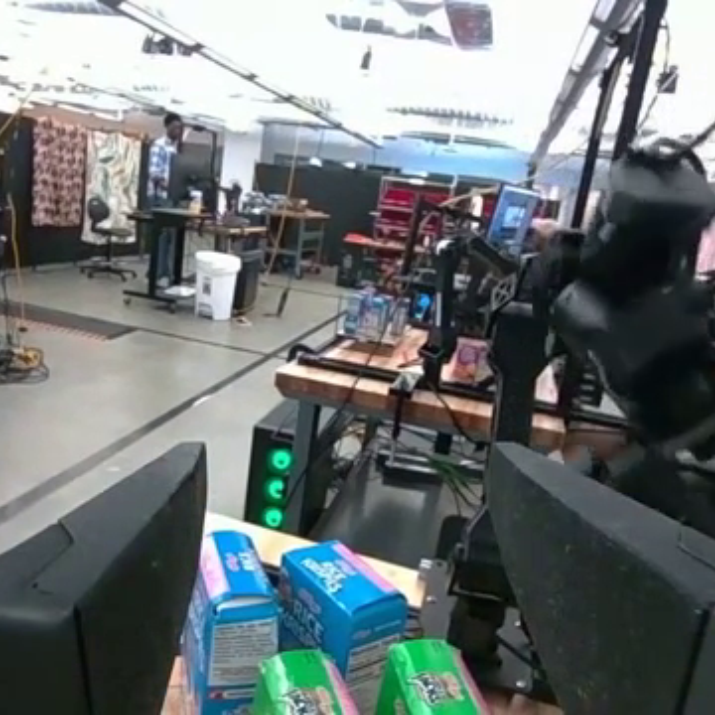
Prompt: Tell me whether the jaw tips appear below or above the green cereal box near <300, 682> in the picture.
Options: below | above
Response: above

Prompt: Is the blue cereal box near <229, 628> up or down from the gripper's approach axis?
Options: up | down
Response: down

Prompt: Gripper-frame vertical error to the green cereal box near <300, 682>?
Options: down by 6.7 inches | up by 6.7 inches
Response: down by 6.7 inches

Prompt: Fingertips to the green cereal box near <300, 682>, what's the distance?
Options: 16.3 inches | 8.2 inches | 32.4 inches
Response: 8.2 inches

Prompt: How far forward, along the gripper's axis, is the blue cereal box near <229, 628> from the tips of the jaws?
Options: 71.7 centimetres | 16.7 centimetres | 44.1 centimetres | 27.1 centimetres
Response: 16.7 centimetres

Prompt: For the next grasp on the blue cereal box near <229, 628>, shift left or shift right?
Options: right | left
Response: left

